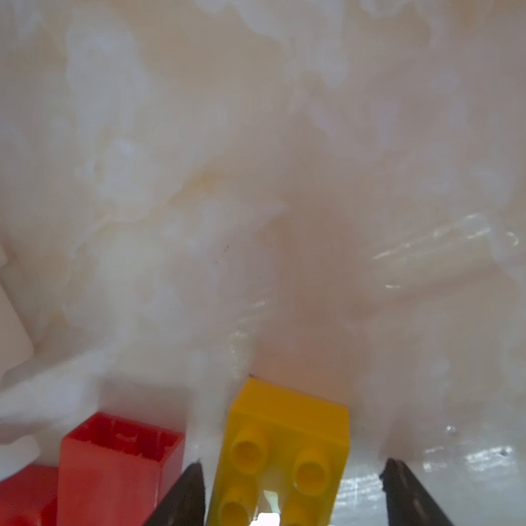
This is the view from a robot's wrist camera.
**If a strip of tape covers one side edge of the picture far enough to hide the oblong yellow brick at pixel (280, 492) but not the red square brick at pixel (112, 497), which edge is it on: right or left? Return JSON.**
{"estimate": "right"}

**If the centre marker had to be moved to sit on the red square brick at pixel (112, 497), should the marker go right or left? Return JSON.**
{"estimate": "left"}

